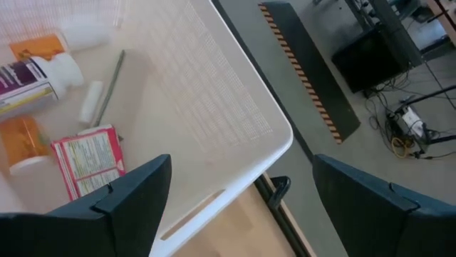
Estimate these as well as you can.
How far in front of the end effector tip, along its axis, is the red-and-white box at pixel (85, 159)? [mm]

183 millimetres

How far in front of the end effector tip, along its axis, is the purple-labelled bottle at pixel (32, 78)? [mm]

213 millimetres

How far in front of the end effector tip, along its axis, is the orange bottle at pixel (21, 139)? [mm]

177 millimetres

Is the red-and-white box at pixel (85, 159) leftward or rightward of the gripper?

left

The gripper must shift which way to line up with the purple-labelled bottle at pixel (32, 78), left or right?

left

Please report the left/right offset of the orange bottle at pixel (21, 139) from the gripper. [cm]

27.8 centimetres left

